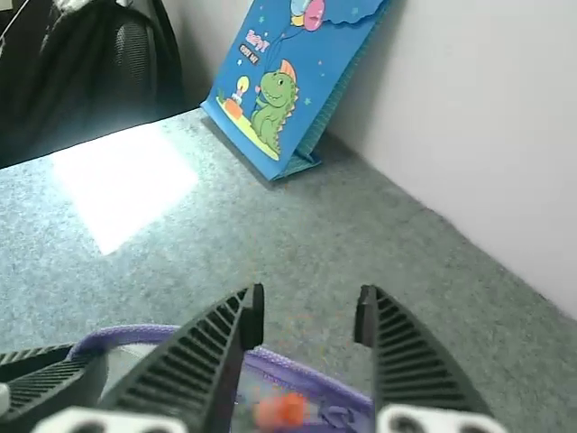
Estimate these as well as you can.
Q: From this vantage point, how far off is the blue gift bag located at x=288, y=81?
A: Somewhere near 502 millimetres.
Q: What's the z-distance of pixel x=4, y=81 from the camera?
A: 763 millimetres from the camera.
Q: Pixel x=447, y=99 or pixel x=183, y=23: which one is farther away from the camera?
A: Pixel x=183, y=23 is more distant.
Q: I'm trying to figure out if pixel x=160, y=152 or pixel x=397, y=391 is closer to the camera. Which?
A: It looks like pixel x=397, y=391 is nearer.
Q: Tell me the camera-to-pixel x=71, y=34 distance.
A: The depth is 639 millimetres.
